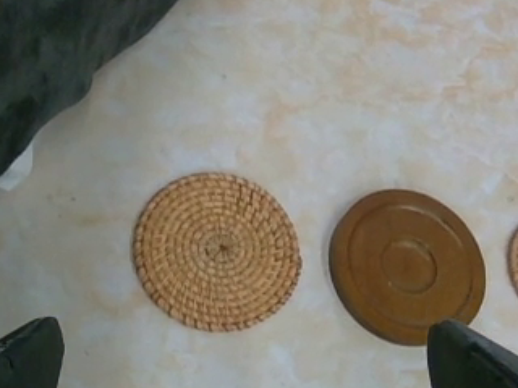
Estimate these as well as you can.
Give me the depth of the woven coaster at [217, 257]. [m] Format: JSON
Answer: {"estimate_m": 0.401}
Estimate the woven coaster at [217, 257]'s real width, not how big it looks in the image. [m] Format: JSON
Answer: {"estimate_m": 0.107}
The dark wooden coaster at [407, 265] is how far from the camera? [m] Format: JSON
Answer: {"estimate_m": 0.426}
